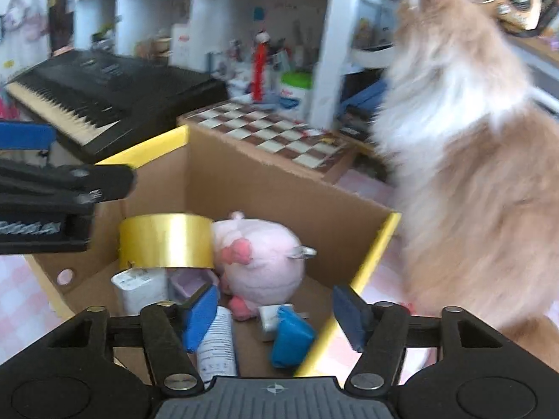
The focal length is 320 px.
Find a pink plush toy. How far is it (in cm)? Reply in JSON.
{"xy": [259, 256], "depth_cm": 24.8}
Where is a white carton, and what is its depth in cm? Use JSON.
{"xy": [141, 291], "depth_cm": 22.2}
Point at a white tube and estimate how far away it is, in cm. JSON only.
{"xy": [217, 346], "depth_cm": 21.5}
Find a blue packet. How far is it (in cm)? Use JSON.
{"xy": [290, 340], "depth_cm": 22.9}
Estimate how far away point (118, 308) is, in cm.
26.4
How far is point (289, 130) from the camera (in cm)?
52.2
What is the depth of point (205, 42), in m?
0.74
